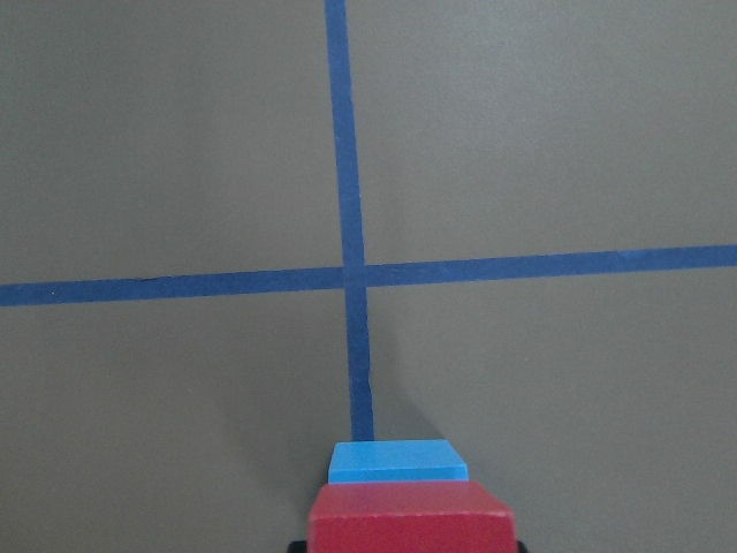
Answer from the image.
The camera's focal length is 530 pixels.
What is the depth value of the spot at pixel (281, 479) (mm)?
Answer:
about 233 millimetres
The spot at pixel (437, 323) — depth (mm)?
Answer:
about 239 millimetres
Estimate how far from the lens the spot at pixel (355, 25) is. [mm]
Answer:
about 252 millimetres
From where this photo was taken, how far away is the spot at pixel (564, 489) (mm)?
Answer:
about 232 millimetres
